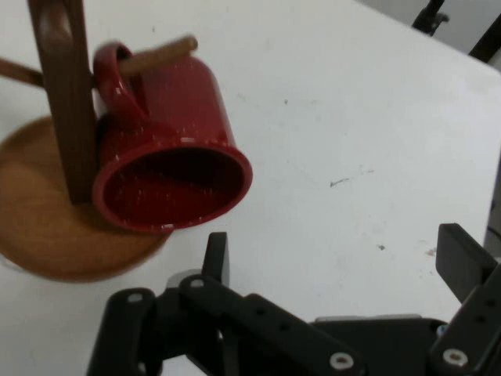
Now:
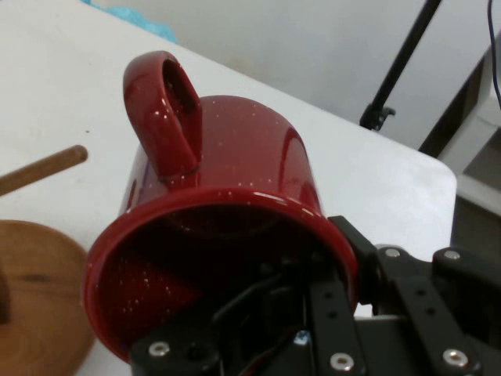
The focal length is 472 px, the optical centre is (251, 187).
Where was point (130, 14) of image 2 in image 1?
out of view
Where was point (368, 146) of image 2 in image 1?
[421, 52]
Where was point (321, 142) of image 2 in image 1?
[375, 47]
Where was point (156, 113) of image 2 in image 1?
moved
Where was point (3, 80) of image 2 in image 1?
out of view
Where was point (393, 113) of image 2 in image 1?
[446, 19]
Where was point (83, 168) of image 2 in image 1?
hidden
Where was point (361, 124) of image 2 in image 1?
[409, 30]
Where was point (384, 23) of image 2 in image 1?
out of view
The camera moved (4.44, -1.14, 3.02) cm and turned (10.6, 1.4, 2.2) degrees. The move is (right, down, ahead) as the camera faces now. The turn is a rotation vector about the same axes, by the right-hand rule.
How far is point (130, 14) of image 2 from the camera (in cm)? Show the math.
Match in image 1: out of view, so can't triangulate
Depth ≈ 74.5 cm
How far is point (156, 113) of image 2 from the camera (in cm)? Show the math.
Match in image 1: it moved, so can't triangulate
Depth ≈ 13.3 cm
